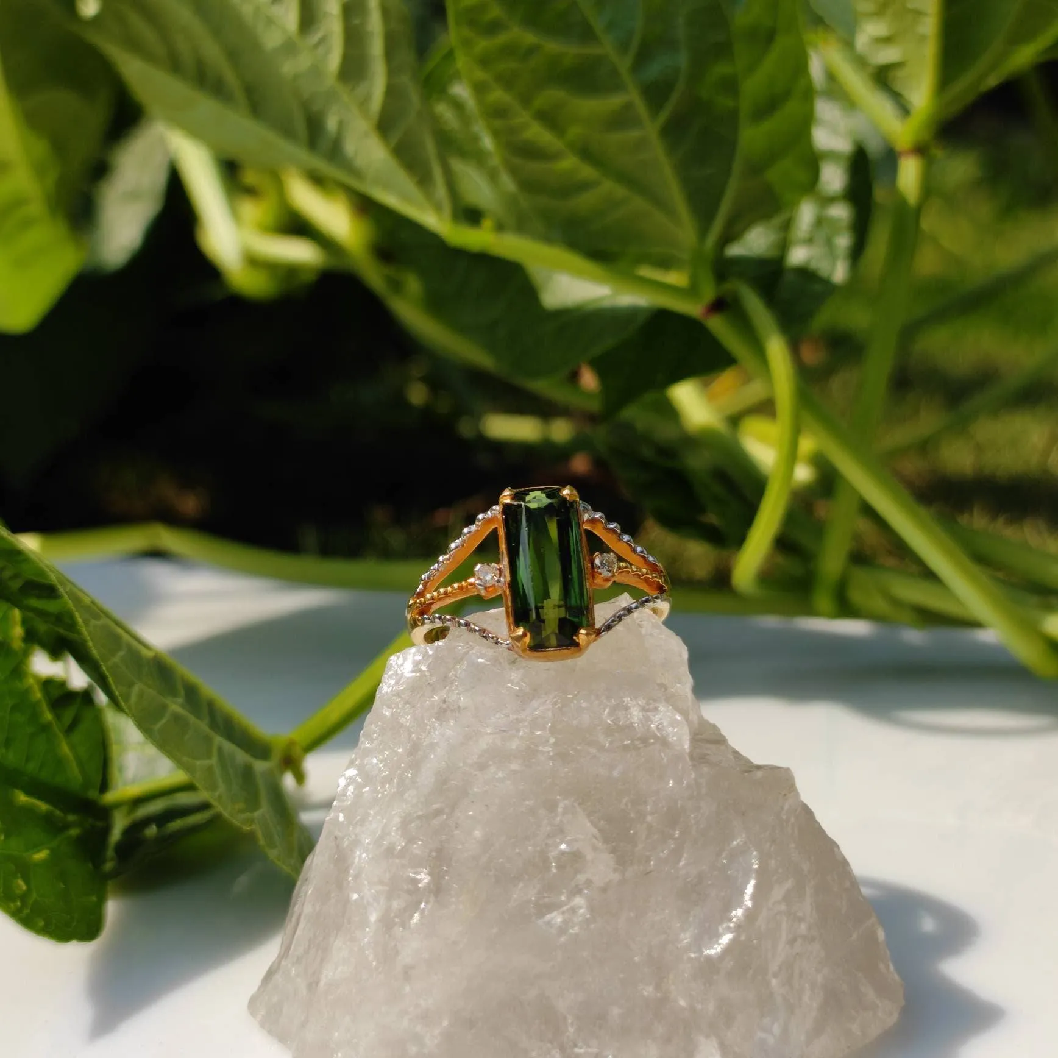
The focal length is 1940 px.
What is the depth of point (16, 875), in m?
0.162
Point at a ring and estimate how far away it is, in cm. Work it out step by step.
Position in the image: (539, 576)
Edge pixels: (412, 596), (659, 562)
Size in the image = √((659 - 412)² + (596 - 562)²) = 249 px
Real size ≈ 2.1 cm
Distance from the camera = focal length × real size / size in the image = 1940 × 2.1 / 249 = 16.4 cm
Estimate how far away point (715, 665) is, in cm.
22.9
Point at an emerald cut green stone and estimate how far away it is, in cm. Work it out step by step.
Position in the image: (546, 568)
Edge pixels: (536, 490), (557, 649)
Size in the image = √((557 - 536)² + (649 - 490)²) = 160 px
Real size ≈ 1.3 cm
Distance from the camera = focal length × real size / size in the image = 1940 × 1.3 / 160 = 15.8 cm
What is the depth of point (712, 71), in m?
0.180
